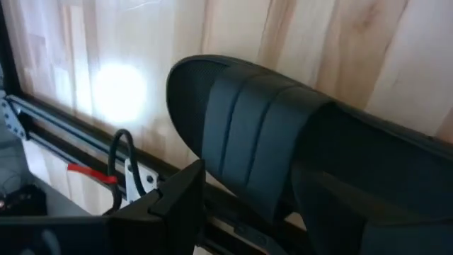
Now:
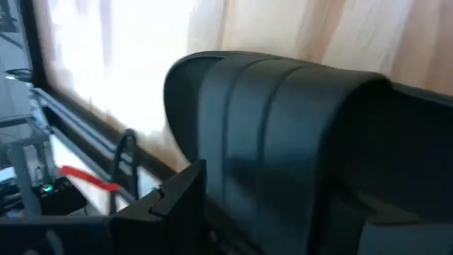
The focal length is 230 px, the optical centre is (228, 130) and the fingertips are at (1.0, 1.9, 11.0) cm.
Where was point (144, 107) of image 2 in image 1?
[132, 108]
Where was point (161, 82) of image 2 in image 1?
[147, 84]
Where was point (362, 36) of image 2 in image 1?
[300, 53]
